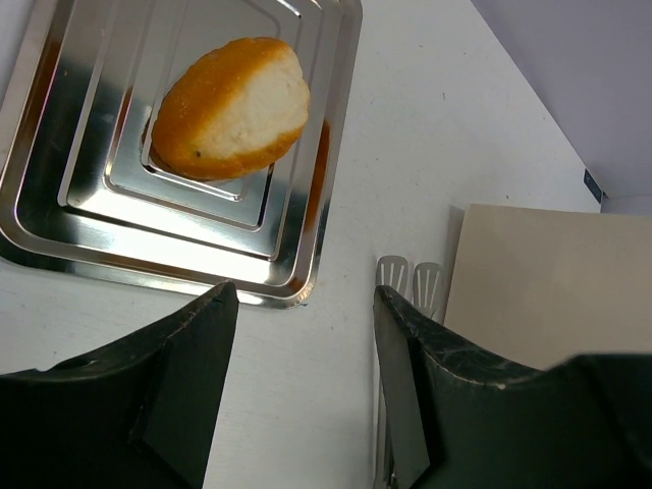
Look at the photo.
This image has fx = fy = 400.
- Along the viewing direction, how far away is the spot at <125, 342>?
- 91mm
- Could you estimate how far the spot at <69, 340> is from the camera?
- 271mm
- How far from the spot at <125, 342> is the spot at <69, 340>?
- 223mm
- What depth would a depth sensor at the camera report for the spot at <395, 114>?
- 474mm
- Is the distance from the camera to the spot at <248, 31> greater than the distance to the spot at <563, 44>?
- No
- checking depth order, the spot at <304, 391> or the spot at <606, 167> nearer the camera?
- The spot at <304, 391>
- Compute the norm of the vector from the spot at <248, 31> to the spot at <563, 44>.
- 520mm
